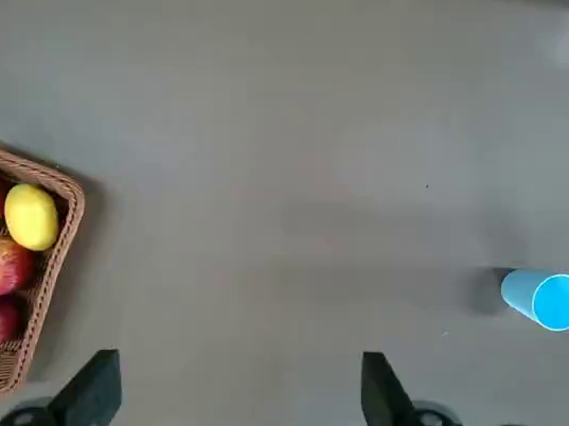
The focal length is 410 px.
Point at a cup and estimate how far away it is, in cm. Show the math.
Position in the image: (547, 300)
Endpoints: (539, 325), (547, 272)
Apparent size = √((547 − 539)² + (325 − 272)²) = 54 px
Actual size ≈ 7.1 cm
Depth = focal length × actual size / apparent size = 410 × 7.1 / 54 = 53.9 cm
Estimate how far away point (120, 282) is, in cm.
57.4
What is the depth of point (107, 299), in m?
0.574
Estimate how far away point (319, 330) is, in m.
0.604
